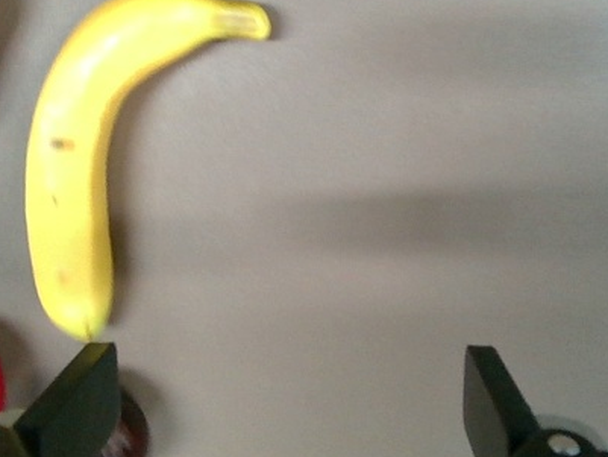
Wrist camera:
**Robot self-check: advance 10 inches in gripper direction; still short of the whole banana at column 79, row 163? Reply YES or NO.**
NO

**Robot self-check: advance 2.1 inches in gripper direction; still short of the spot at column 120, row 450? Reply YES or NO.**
YES

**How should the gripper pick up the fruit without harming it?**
Gently, around the middle, without squeezing hard.

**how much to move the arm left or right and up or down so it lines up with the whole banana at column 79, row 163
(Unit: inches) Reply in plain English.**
4.1 inches to the left and 1.9 inches up, then it's aligned.

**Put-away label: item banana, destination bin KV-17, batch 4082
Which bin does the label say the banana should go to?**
Bin KV-17

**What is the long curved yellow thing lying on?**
It is lying on a plain grey surface.

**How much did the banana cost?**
I can't tell that from the photo.

